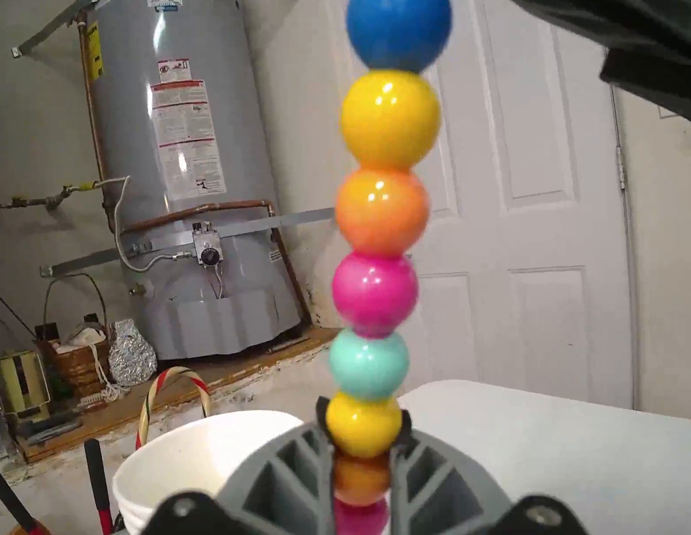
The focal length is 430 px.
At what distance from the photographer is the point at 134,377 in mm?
1380

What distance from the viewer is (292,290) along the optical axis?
5.511 feet

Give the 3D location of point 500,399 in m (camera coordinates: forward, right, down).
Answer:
(0.467, 0.178, 0.150)

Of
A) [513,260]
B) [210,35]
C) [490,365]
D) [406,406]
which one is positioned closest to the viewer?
[406,406]

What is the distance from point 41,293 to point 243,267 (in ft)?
2.70

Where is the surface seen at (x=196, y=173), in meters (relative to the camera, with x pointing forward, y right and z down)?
(1.415, -0.486, -0.311)

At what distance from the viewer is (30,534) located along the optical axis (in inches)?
27.97

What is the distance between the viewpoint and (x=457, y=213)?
1.33m

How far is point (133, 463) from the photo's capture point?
0.609 feet

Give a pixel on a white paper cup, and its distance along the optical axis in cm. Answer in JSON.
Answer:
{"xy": [194, 459], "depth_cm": 20.5}

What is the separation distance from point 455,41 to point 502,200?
0.49m

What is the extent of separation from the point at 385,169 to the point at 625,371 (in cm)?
124.6

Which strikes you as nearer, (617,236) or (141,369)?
(617,236)

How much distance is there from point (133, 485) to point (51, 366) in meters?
1.37

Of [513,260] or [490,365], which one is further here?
[490,365]

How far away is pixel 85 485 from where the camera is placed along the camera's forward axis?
942 mm

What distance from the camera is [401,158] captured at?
0.251 ft

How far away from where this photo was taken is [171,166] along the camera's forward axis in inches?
55.00
